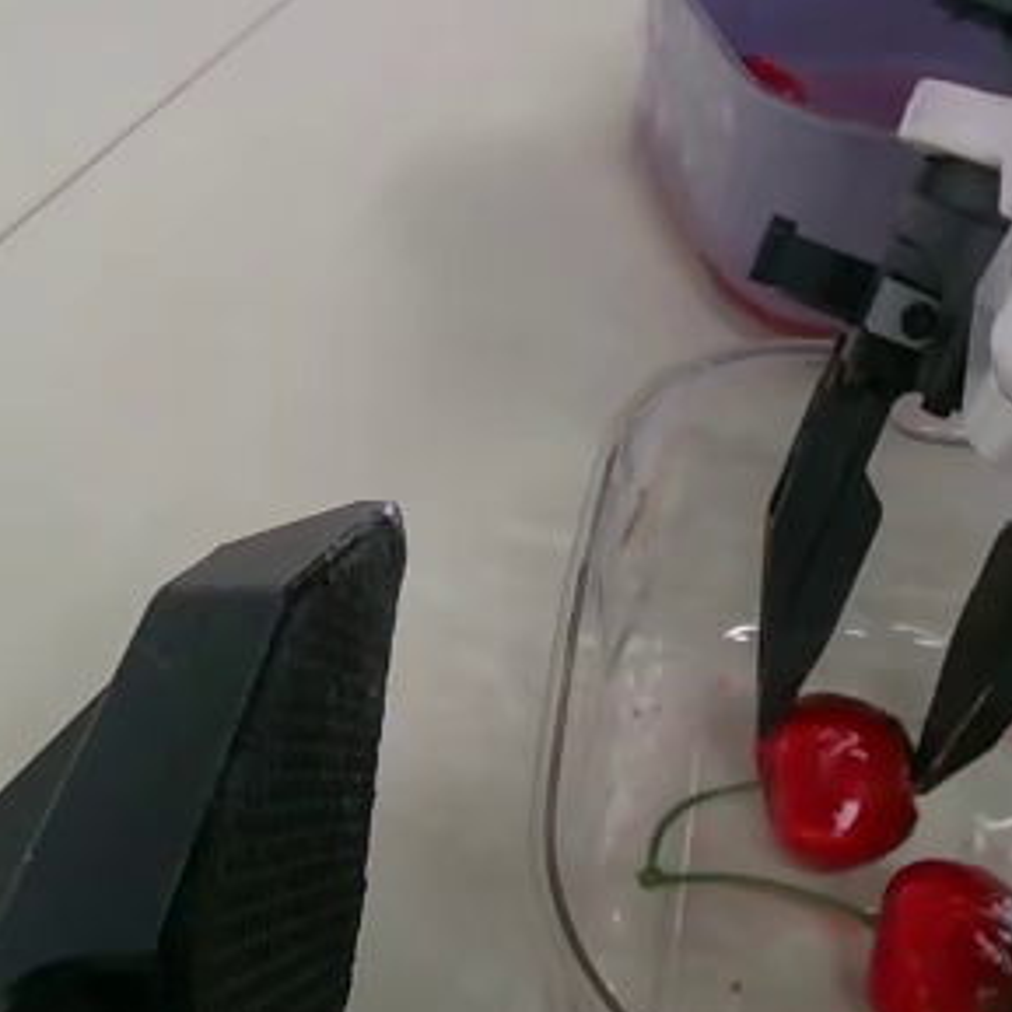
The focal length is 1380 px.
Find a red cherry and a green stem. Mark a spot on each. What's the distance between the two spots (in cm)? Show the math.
Red cherry: pixel (835, 761), depth ~ 24.9 cm
Green stem: pixel (656, 873), depth ~ 25.4 cm
Gap in the image plane ~ 3.9 cm
Depth gap = 25.4 - 24.9 = 0.5 cm
Distance = sqrt(gap in the image plane**2 + depth gap**2) = sqrt(3.9**2 + 0.5**2) = 3.9 cm
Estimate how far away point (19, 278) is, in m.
0.375
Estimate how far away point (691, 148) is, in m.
0.381
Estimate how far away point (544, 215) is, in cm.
41.9
